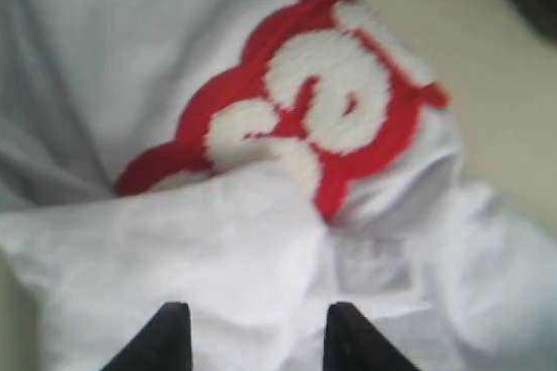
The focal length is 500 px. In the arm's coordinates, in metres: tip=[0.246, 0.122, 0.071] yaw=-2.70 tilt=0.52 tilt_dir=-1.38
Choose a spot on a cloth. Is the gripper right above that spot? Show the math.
Cloth: pixel (66, 75)
Spot straight below the gripper: (233, 317)
Offset right in the picture: about -0.065 m
Offset up in the picture: about 0.089 m
Picture right, in the arm's axes = (cos(yaw), sin(yaw)) = (cos(-2.70), sin(-2.70)) = (-0.904, -0.427)
Picture up, in the arm's axes = (-sin(yaw), cos(yaw)) = (0.427, -0.904)
Move = offset right * picture right + offset up * picture up = -0.065 * (-0.904, -0.427) + 0.089 * (0.427, -0.904) = (0.097, -0.053) m
Goal = tip + move = (0.246, 0.122) + (0.097, -0.053) = (0.343, 0.069) m
Distance to move = sqrt(0.097^2 + (-0.053)^2) = 0.111 m
Lined up (within 0.02 m)? 0.111 >= 0.02, so no
